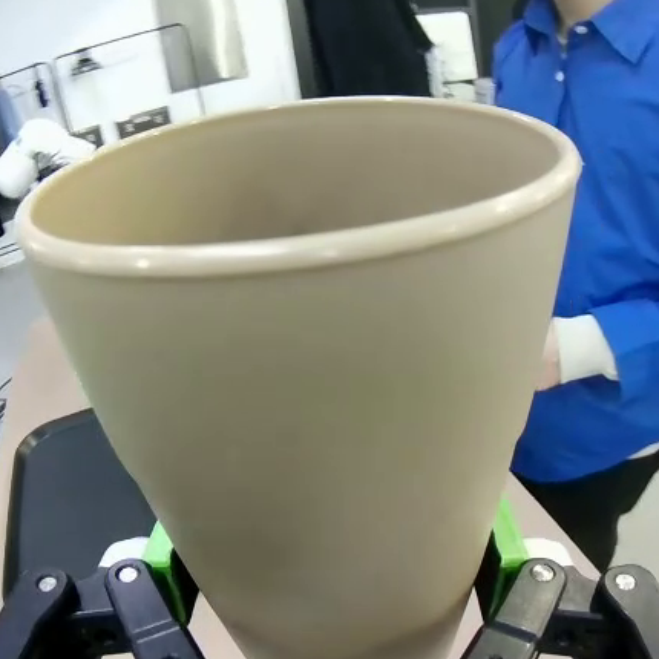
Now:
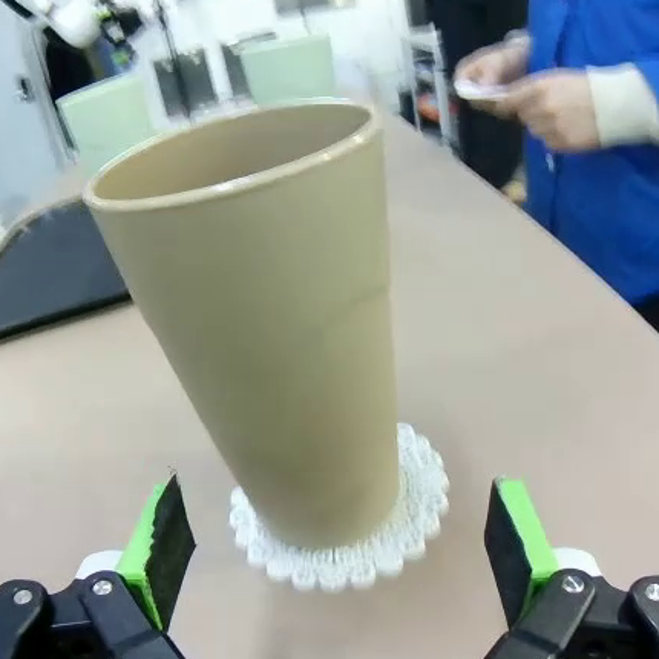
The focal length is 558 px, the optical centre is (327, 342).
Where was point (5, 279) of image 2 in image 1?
[44, 530]
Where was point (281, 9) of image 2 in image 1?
[174, 84]
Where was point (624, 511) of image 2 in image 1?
out of view
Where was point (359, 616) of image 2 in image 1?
out of view
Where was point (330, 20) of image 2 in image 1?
[223, 92]
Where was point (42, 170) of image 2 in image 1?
out of view
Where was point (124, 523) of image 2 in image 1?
out of view
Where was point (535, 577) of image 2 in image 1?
on the gripper
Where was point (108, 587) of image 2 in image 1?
on the gripper
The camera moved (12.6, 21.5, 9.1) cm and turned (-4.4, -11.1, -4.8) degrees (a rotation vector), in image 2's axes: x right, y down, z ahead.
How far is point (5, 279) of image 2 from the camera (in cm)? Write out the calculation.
Same point in image 1: (44, 530)
Lens distortion: too large to triangulate
Depth ~ 53.5 cm
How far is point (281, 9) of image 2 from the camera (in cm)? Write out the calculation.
Same point in image 1: (174, 84)
Lens distortion: too large to triangulate
Depth ~ 387.2 cm
